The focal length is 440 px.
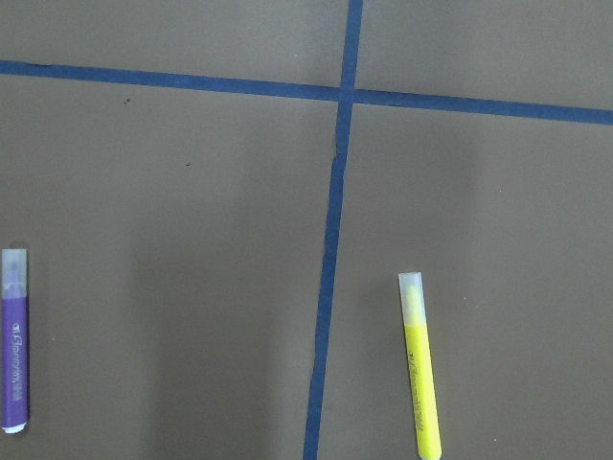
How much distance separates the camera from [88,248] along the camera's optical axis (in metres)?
0.328

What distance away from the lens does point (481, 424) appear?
31.7 centimetres

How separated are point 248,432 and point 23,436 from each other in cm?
17.0

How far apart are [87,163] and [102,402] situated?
0.178 meters

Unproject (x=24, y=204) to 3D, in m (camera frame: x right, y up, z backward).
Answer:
(-0.211, 0.018, -0.330)

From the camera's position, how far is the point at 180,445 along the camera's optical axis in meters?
0.324

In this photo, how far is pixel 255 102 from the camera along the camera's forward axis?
1.062 feet

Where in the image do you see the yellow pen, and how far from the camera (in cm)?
(420,369), 31.0 cm

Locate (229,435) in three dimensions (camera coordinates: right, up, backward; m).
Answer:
(-0.057, -0.151, -0.323)

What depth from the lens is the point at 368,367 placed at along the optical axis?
320mm

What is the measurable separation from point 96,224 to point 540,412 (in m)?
0.350

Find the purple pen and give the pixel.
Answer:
(14,341)

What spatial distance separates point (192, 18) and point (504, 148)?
0.806ft

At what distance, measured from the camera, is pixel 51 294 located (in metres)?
0.329

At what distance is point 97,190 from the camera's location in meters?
0.328

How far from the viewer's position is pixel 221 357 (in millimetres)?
324
